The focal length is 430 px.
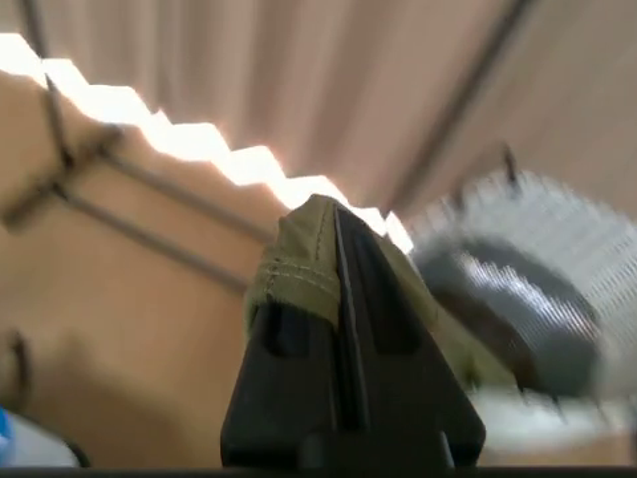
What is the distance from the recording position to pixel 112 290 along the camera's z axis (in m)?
0.830

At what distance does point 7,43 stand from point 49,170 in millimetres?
462

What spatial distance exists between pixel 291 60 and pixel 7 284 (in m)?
0.726

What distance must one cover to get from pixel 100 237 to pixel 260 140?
17.86 inches

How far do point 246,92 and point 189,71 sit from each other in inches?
5.60

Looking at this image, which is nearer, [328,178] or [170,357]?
[170,357]

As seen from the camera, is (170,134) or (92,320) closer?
(92,320)

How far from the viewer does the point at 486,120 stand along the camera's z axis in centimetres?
92.4

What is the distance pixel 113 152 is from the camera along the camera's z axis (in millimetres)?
1021

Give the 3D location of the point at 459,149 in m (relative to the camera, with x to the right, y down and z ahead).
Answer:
(0.317, -0.201, 0.991)

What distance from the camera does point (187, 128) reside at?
110.7cm

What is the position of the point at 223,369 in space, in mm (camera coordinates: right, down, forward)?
(-178, 246, 800)

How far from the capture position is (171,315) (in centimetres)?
83.1

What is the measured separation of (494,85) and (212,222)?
65.2cm

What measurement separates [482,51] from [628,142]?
13.90 inches

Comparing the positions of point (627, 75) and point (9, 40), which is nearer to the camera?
point (627, 75)

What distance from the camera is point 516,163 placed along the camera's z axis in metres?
0.982

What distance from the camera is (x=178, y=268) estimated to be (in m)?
0.891

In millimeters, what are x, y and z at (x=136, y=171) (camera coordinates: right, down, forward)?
(-432, -158, 998)

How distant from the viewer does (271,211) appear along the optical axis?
41.32 inches

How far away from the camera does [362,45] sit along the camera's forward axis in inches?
34.25
